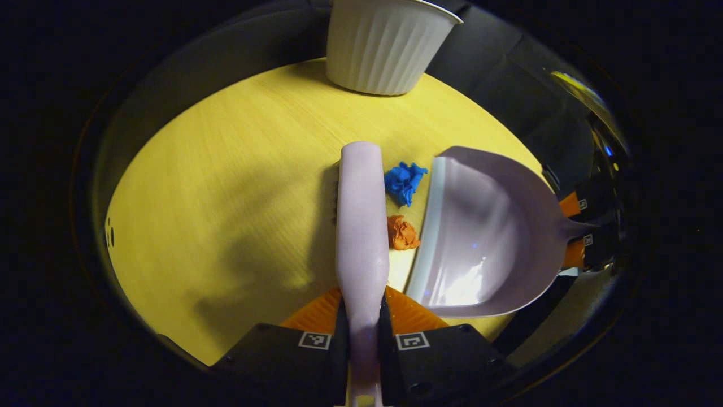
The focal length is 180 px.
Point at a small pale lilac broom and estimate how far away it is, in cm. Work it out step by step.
Location: (361, 220)
Edges: (336, 274), (388, 274)
Apparent size = 388 − 336 = 52 px
Actual size ≈ 3.3 cm
Distance from the camera = focal length × actual size ÷ apparent size = 180 × 3.3 ÷ 52 = 11.4 cm
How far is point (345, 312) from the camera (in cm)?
9.8
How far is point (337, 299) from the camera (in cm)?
11.1
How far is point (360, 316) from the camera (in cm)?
9.2
